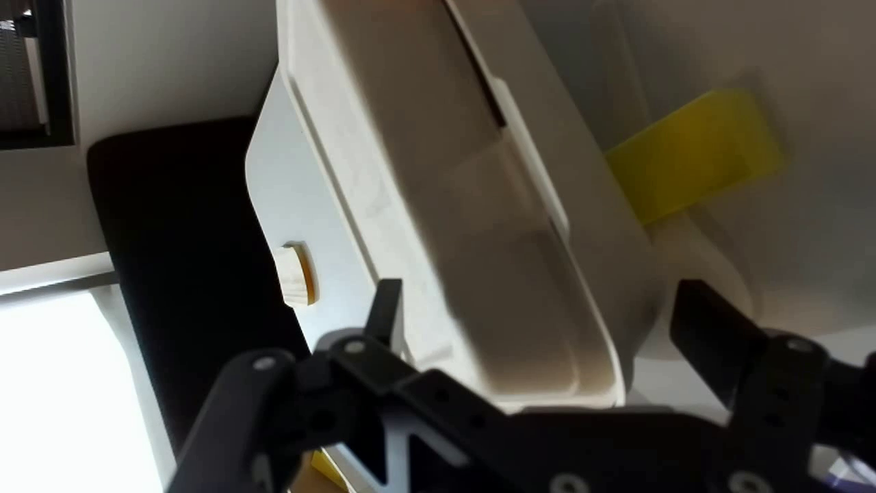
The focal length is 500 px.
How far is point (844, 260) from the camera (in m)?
0.165
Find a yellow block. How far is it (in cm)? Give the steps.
Pixel: (710, 148)
Opposite edges: (672, 113), (712, 193)
Size in the image = sqrt((712 - 672)**2 + (193 - 113)**2) = 89 px
True size ~ 3.0 cm
Distance from the camera = focal length * true size / size in the image = 500 * 3.0 / 89 = 16.9 cm
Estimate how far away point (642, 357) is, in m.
0.232
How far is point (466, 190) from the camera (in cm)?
15.7
